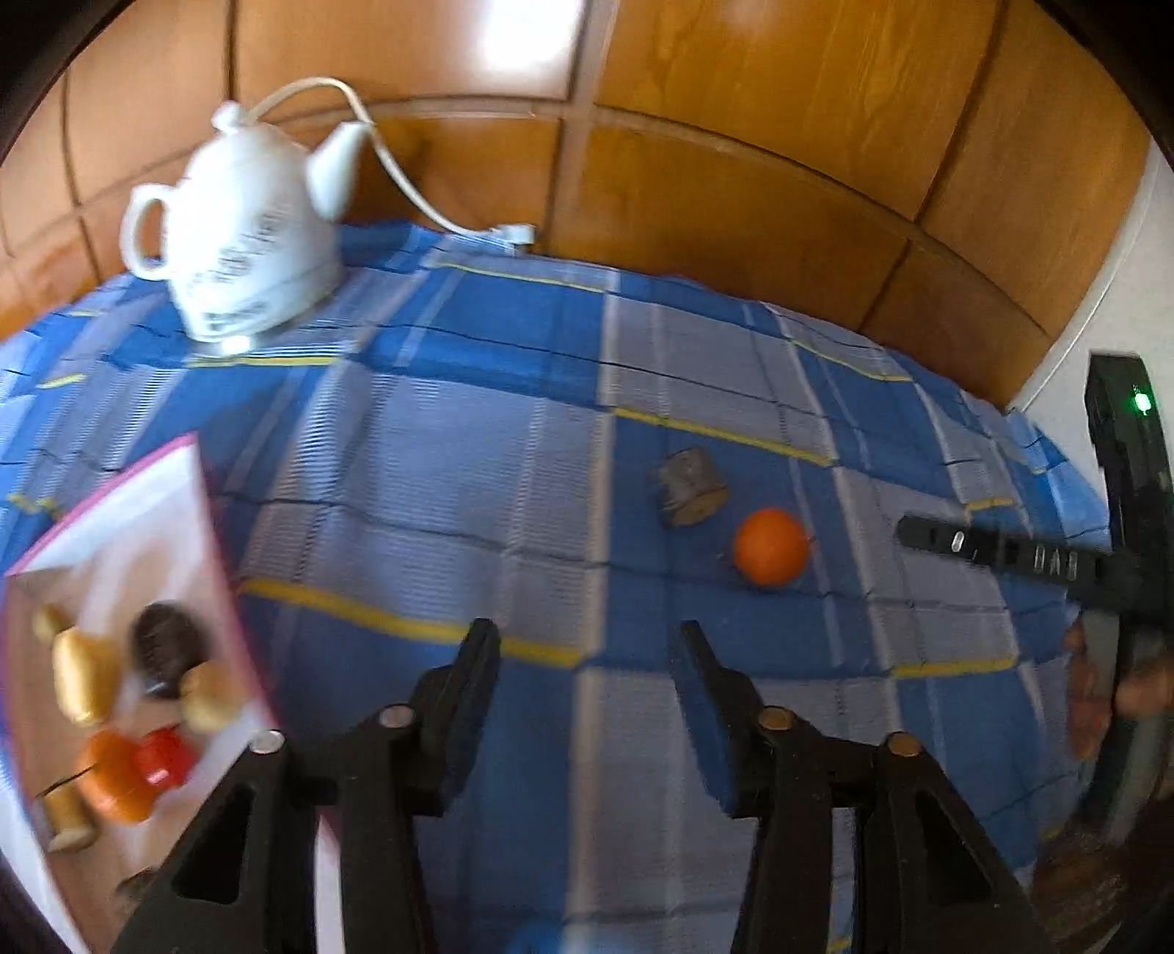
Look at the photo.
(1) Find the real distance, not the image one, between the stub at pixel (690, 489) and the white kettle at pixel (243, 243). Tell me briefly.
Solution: They're about 32.9 cm apart.
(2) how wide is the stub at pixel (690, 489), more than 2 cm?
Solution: Yep.
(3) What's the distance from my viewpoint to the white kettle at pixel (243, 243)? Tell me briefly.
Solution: It's roughly 19.7 cm from the lens.
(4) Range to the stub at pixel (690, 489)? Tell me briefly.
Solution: The stub at pixel (690, 489) sits about 21.3 cm away.
